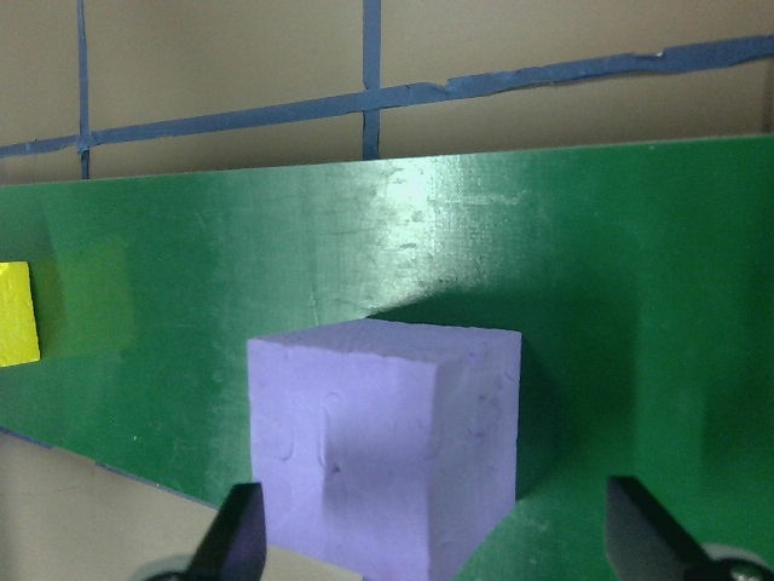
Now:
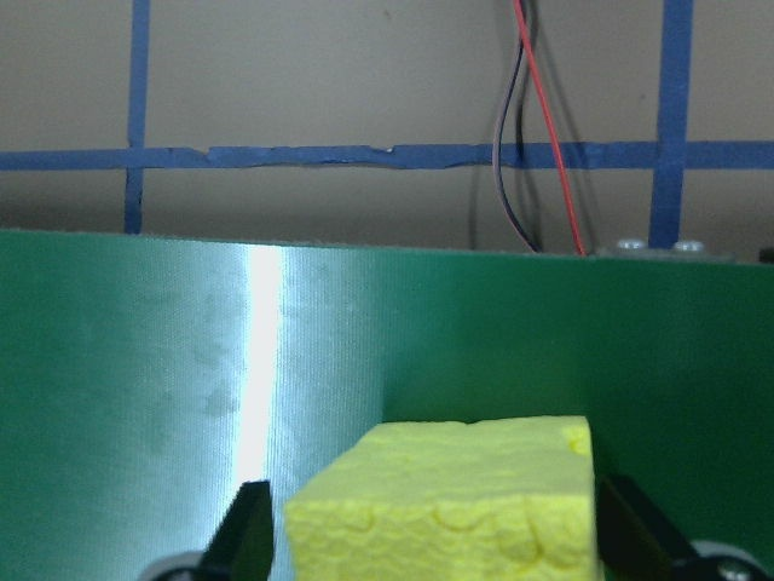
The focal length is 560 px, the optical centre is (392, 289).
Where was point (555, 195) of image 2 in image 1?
out of view
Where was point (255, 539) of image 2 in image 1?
on the gripper
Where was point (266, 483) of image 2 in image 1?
on the gripper
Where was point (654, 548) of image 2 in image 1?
on the gripper
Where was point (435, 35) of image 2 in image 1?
out of view
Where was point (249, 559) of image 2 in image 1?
on the gripper
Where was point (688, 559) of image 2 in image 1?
on the gripper
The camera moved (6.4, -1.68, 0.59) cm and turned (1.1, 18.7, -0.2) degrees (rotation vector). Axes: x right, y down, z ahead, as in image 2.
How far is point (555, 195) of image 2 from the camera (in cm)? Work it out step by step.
Match in image 1: out of view, so can't triangulate
Depth by eye ≈ 21.9 cm
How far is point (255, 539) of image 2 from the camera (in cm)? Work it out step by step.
Match in image 1: it moves with the camera, so can't triangulate
Depth by eye ≈ 12.9 cm
